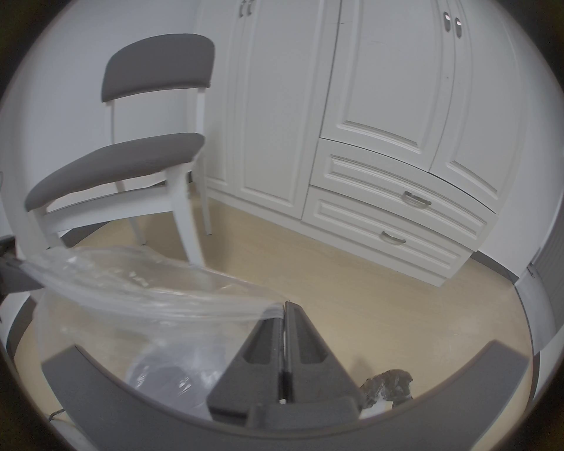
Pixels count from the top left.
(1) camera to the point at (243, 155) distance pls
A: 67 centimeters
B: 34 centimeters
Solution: A
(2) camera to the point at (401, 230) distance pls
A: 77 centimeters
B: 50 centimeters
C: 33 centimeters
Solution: B
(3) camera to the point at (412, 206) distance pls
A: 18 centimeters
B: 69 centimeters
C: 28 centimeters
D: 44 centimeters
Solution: D
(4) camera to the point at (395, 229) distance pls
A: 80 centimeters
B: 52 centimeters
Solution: B
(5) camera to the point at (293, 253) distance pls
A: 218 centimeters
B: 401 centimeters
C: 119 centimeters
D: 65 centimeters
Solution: D
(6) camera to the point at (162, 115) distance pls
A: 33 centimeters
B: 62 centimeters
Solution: B
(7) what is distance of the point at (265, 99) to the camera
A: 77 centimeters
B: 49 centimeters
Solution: B
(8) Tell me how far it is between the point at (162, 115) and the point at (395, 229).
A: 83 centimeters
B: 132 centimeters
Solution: B
